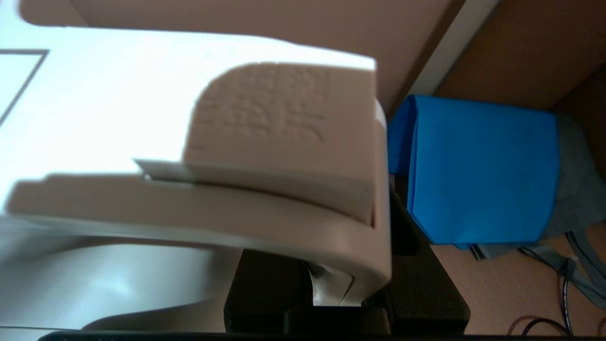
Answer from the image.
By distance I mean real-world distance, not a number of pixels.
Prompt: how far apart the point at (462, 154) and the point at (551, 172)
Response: ~20.0 centimeters.

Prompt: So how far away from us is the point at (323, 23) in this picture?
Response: ~43.3 centimeters.

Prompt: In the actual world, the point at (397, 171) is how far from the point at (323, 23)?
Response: ~29.7 centimeters.

